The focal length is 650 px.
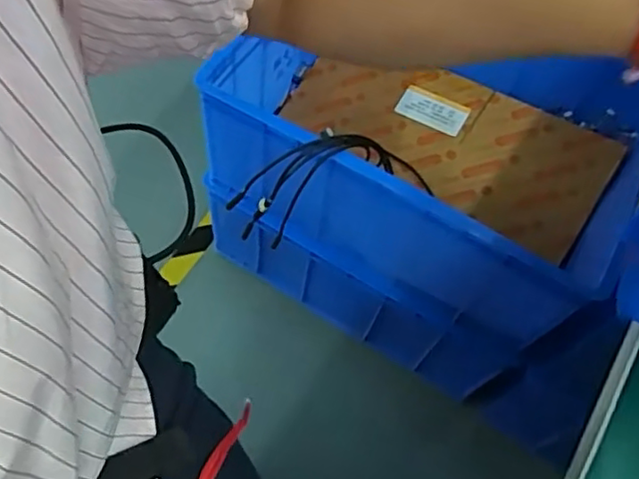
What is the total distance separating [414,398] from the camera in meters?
1.042

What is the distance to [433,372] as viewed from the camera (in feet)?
3.490

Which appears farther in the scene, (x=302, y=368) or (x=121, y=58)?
(x=302, y=368)

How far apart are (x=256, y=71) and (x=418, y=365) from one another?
53.5 centimetres

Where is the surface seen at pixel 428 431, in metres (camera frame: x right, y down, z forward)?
(0.160, 0.292, 1.006)

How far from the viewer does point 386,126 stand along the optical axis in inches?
38.57

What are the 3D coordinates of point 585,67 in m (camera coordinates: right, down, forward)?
(0.366, -0.241, 0.958)

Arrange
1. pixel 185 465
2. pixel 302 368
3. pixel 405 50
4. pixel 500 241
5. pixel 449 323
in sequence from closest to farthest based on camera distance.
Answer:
pixel 405 50 → pixel 185 465 → pixel 500 241 → pixel 449 323 → pixel 302 368

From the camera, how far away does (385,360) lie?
1.093 meters

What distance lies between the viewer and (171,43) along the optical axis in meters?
0.301

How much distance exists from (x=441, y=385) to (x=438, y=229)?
37.4 centimetres

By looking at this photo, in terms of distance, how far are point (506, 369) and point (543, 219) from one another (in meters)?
0.209

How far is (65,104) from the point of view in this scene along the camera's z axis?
242mm

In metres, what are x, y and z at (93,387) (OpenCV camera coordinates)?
(-0.119, 0.077, 0.325)

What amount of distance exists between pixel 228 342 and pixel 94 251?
32.51 inches

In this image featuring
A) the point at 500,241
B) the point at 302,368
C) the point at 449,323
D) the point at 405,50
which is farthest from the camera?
the point at 302,368

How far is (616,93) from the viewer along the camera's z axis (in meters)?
0.965

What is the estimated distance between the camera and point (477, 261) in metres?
0.781

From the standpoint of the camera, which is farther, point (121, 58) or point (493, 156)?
point (493, 156)

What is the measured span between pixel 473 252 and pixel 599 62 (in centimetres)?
37.4

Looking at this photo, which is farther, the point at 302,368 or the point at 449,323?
the point at 302,368

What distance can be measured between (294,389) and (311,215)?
333mm

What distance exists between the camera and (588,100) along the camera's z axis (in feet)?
3.223
